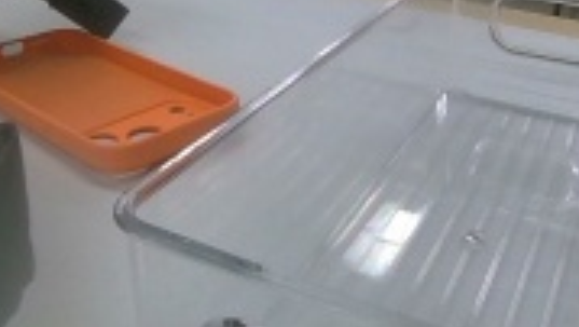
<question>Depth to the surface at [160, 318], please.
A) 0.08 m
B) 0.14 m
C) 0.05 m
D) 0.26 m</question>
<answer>B)</answer>
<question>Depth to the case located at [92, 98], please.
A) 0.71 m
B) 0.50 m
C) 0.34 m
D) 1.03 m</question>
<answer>C)</answer>
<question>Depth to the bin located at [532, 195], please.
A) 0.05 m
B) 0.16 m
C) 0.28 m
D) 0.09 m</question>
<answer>C)</answer>
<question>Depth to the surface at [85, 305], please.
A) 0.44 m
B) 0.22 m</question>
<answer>B)</answer>
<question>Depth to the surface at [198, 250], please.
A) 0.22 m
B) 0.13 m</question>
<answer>B)</answer>
